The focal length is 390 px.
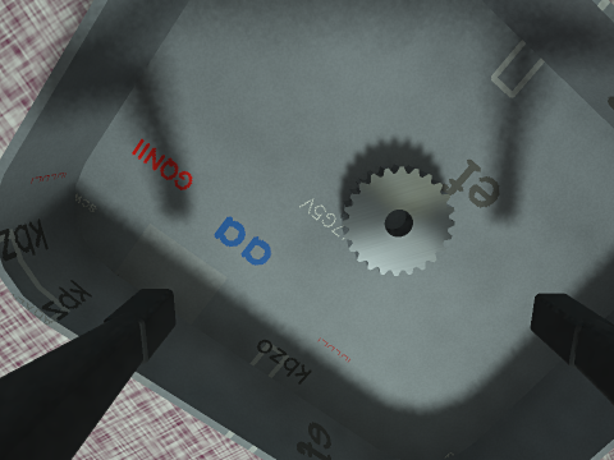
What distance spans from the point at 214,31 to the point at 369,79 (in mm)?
51

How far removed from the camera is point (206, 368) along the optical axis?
0.134 meters

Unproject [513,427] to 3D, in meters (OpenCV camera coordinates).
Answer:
(0.079, 0.076, 0.147)

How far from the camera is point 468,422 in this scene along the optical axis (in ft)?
0.509

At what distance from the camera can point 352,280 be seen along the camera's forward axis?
0.465 ft

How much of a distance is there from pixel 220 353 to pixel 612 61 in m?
0.150

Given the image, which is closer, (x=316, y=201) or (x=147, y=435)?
(x=316, y=201)

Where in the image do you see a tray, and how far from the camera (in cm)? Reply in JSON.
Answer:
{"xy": [264, 173], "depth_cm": 13.3}

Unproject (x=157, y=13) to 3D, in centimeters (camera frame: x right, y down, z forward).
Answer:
(-4.1, -6.1, 11.1)

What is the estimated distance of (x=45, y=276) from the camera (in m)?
0.119

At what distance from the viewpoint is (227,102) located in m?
0.128

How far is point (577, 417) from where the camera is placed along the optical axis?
5.05 inches

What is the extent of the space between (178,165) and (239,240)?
0.033 metres

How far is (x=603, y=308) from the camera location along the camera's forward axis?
5.56 inches

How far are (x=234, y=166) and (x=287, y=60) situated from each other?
0.125ft

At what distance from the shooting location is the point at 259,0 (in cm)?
12.0

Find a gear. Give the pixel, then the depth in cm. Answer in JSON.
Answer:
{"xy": [415, 229], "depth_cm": 12.5}

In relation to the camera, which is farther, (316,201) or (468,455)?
(468,455)
